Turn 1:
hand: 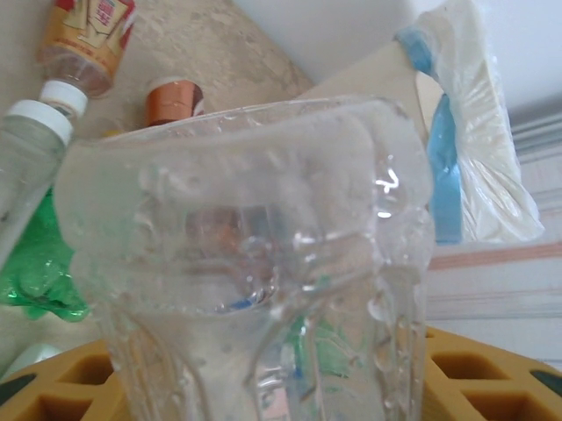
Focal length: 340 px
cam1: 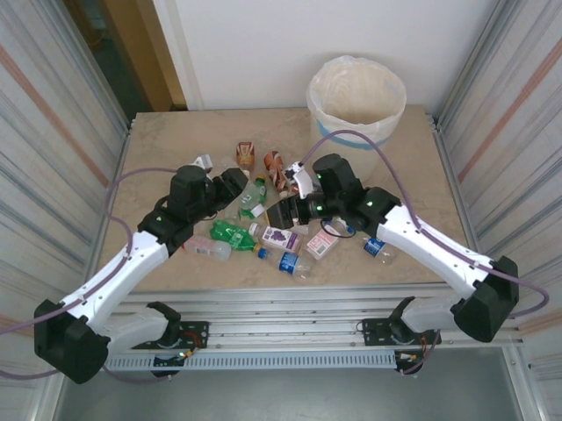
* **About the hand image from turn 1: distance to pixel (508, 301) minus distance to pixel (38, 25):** 14.4 inches
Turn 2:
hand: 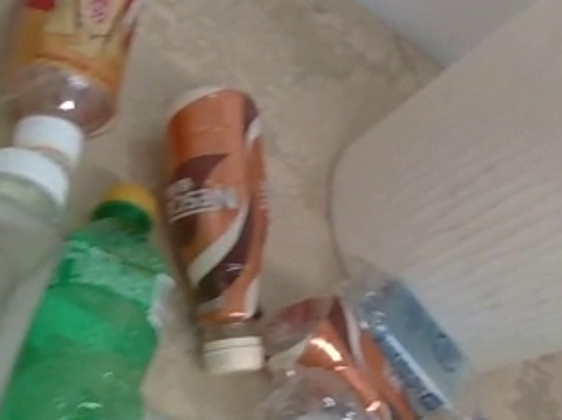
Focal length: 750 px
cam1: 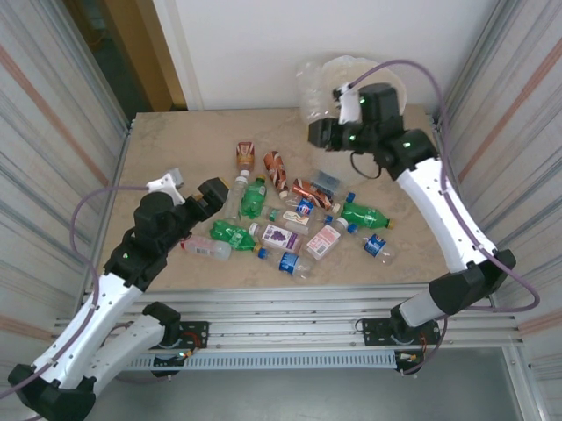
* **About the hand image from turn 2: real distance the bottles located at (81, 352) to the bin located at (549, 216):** 10.6 inches
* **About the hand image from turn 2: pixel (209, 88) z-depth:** 17.6 inches
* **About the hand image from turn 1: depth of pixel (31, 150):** 8.6 inches
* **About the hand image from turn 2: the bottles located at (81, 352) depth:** 12.7 inches
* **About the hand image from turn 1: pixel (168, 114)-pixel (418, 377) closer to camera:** pixel (418, 377)
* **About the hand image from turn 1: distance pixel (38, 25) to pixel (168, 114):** 5.1 inches
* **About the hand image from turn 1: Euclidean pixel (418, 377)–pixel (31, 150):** 9.9 inches
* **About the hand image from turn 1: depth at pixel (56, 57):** 10.3 inches
